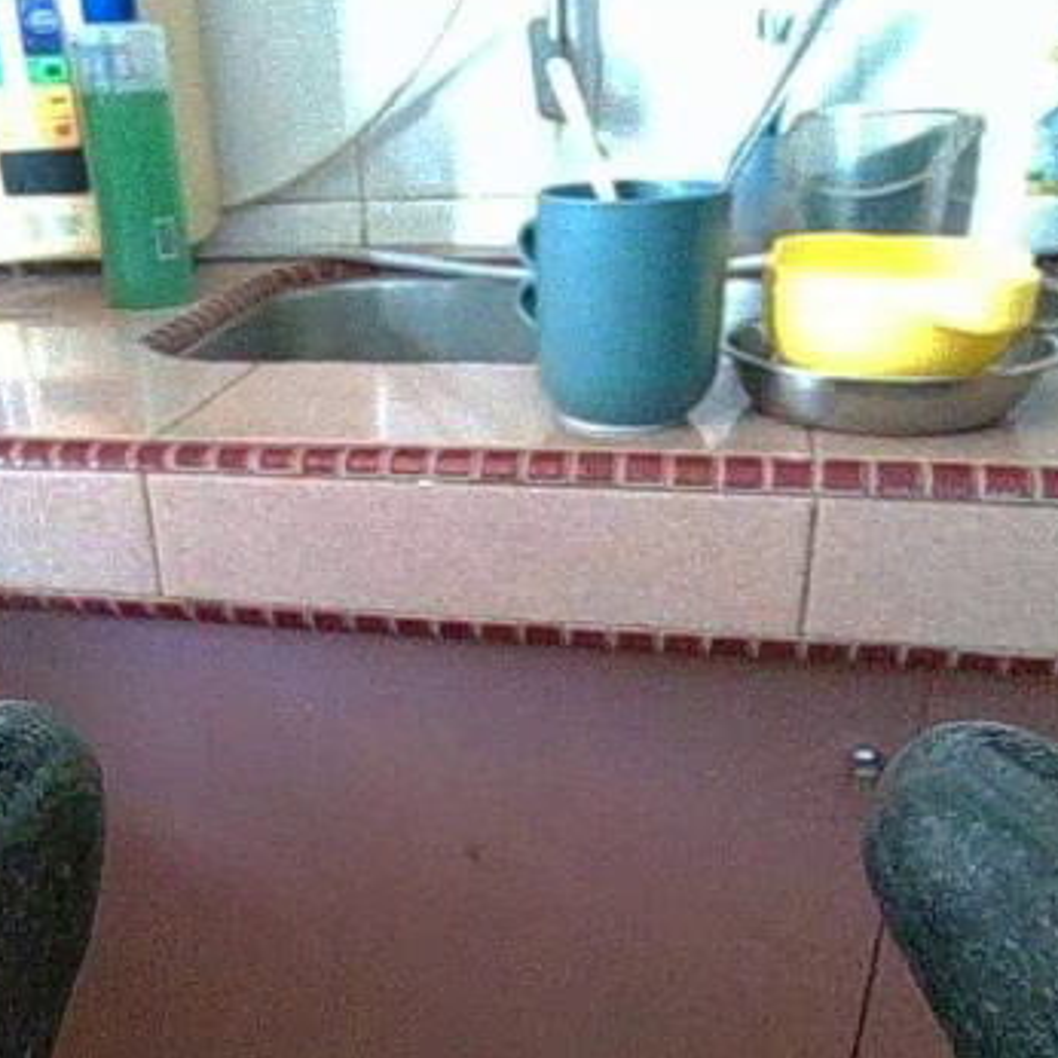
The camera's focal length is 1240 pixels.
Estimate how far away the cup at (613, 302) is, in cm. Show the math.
Physical size ≈ 7.8 cm
Edge pixels: (530, 299), (723, 306)
Size in the image = √((723 - 530)² + (306 - 299)²) = 193 px
Depth = focal length × physical size / size in the image = 1240 × 7.8 / 193 = 50.1 cm
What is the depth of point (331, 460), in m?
0.515
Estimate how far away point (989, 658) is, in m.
0.477
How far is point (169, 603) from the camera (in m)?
0.561
